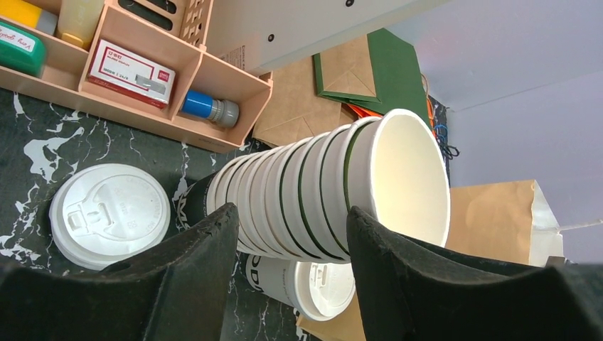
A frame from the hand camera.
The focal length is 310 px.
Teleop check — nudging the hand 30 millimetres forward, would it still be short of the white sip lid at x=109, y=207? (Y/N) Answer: Y
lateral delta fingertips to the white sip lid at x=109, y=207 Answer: left 150 millimetres
